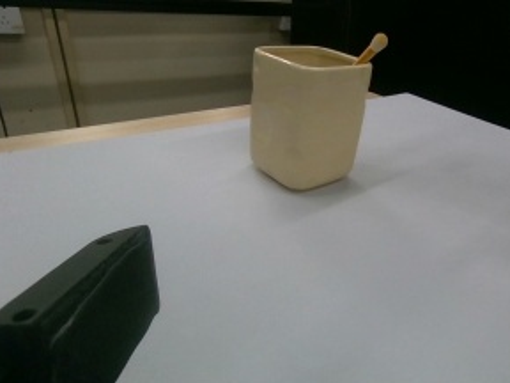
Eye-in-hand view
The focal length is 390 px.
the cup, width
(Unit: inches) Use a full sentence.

To fit around the cup, the fingers should spread 3.8 inches.

